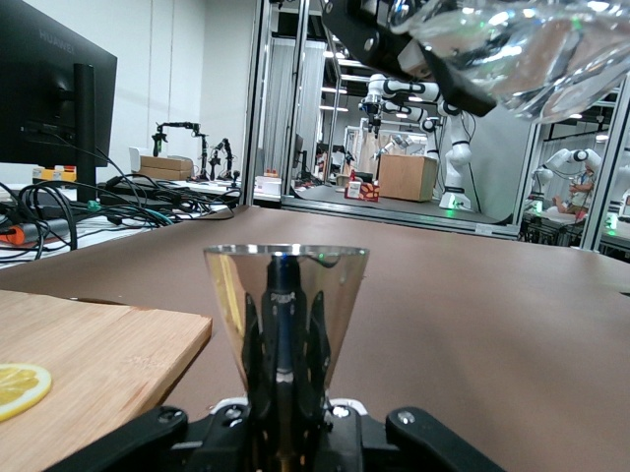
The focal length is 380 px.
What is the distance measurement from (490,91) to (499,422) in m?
0.231

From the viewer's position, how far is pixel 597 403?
0.311m

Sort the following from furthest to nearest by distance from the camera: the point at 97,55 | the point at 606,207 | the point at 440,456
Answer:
1. the point at 606,207
2. the point at 97,55
3. the point at 440,456

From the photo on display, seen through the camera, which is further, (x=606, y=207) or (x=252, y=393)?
(x=606, y=207)

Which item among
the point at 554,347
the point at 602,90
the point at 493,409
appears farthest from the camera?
the point at 554,347

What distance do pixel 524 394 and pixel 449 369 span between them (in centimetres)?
6.1

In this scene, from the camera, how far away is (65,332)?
29.0 cm

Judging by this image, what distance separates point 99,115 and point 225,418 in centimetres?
111.5

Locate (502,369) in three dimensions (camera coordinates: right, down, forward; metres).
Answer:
(0.172, 0.121, 0.353)

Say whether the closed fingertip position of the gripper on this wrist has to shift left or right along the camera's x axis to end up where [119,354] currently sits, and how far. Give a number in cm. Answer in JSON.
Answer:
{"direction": "left", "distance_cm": 13.1}

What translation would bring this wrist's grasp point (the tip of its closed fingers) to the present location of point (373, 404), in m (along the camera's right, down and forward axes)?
(0.050, 0.057, 0.111)

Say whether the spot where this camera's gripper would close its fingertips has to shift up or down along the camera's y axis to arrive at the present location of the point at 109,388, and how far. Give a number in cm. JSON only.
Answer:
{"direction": "down", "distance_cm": 2.9}

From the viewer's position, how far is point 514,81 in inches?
9.23

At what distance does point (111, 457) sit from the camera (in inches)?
3.76

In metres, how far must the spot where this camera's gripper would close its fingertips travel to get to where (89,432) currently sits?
0.118

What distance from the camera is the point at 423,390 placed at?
30.1 centimetres

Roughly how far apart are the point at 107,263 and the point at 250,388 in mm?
503

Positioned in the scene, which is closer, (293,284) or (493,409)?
(293,284)

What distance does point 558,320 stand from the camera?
0.512 meters

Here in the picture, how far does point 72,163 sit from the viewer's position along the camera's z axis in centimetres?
92.9

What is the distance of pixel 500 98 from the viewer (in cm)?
25.0

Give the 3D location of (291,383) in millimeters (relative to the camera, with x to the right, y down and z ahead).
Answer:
(-7, 39, 102)

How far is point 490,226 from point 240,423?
189.8 centimetres

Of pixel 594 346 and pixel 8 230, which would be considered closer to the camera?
pixel 594 346

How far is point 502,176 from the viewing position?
2.145 meters

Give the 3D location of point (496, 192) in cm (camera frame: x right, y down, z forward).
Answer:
(102.4, -27.6, 218.3)

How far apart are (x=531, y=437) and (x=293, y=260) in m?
0.255
